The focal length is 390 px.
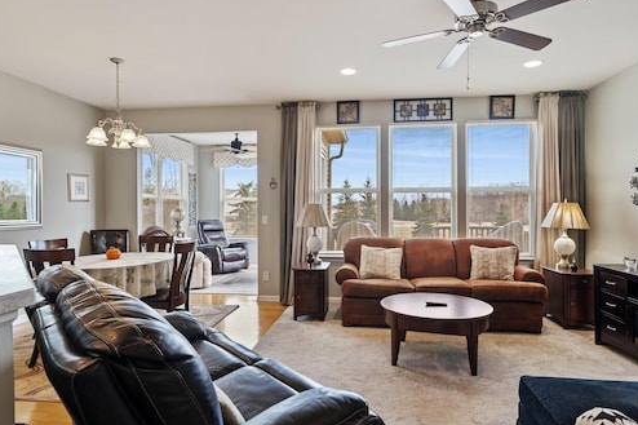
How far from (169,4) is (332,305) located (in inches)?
146

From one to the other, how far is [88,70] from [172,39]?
52.5 inches

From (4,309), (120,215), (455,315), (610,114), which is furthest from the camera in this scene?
(120,215)

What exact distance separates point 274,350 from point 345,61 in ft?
9.23

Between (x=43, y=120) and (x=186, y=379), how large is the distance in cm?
487

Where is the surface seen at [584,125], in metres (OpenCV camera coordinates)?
(3.27, -1.07, 4.70)

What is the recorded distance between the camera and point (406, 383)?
280cm

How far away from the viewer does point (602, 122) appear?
4.41 meters

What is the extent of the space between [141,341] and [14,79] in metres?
4.65

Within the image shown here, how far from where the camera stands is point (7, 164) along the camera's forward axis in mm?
4121

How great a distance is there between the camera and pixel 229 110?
17.7 ft

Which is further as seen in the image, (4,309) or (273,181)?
(273,181)

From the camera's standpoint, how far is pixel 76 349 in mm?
967

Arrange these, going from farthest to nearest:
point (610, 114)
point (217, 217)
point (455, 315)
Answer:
point (217, 217)
point (610, 114)
point (455, 315)

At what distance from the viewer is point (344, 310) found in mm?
4143

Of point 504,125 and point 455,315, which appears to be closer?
point 455,315

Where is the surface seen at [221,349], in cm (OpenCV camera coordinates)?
(-54, 76, 216)

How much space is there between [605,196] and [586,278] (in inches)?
41.6

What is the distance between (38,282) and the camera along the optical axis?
5.30 ft

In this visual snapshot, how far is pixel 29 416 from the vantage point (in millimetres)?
2427

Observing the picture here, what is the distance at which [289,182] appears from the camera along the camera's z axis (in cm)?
515

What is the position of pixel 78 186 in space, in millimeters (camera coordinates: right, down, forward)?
(-3180, -344, 5122)
